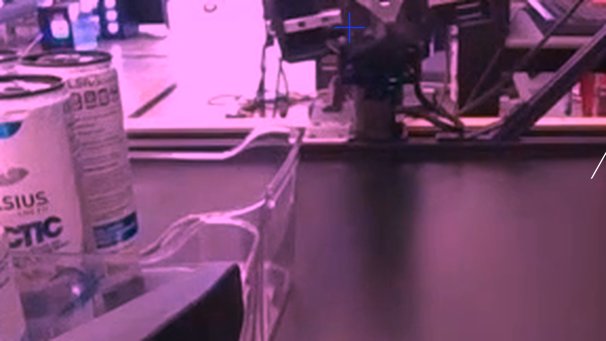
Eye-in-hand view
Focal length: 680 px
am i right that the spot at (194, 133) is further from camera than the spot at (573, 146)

Yes.

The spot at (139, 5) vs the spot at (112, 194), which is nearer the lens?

The spot at (112, 194).

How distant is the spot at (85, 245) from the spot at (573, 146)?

Approximately 53.4 centimeters.

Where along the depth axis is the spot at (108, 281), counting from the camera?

Approximately 41.5 centimeters.

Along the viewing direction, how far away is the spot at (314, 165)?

Approximately 72.6 centimeters.

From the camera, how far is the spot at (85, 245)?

Approximately 42.6 centimeters.

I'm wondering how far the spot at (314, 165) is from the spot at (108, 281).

Approximately 34.1 centimeters.

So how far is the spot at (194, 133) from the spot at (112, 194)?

Approximately 42.0 centimeters.

